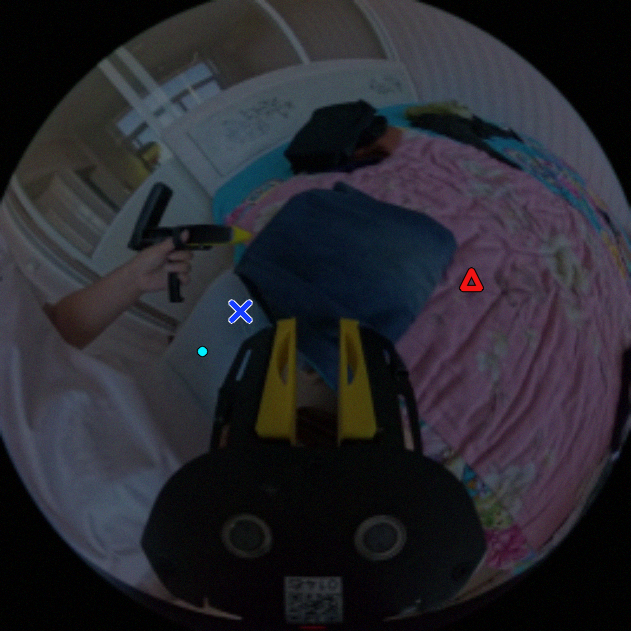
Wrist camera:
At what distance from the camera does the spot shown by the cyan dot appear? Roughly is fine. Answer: roughly 13 inches
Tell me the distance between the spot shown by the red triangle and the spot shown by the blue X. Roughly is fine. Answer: roughly 19 inches
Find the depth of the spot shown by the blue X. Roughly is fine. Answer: roughly 16 inches
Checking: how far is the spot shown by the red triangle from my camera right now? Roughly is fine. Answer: roughly 10 inches
